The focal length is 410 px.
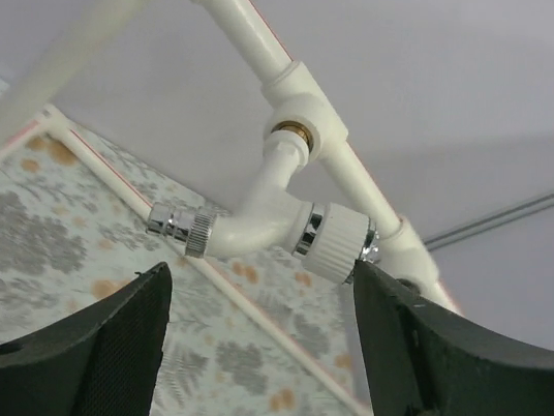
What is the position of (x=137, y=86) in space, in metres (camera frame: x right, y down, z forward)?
(-0.197, -0.171, 0.571)

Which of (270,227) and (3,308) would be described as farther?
(3,308)

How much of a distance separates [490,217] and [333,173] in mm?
808

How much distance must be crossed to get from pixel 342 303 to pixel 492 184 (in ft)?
1.523

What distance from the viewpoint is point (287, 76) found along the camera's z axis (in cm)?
25.9

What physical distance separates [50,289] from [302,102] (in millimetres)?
391

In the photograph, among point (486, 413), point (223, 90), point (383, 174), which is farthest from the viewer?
point (383, 174)

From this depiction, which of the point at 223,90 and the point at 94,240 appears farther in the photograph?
the point at 223,90

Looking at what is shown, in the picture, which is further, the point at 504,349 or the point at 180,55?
the point at 180,55

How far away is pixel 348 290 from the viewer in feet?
3.621

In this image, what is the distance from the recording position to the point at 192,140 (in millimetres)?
665

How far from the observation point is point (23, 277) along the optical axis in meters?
0.450

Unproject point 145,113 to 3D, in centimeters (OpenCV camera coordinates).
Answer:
(-19.9, -14.3, 61.0)

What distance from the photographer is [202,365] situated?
604mm

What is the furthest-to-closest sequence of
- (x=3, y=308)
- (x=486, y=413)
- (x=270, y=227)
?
(x=3, y=308), (x=270, y=227), (x=486, y=413)

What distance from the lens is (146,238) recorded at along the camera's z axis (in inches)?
24.51

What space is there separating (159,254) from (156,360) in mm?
529

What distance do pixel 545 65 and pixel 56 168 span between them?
72.5cm

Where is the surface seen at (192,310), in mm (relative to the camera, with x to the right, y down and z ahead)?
(-134, 164, 636)

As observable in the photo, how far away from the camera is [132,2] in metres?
0.249

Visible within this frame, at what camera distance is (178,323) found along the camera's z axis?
0.603 m

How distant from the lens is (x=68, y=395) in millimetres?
68

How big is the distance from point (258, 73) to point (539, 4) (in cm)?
48.0
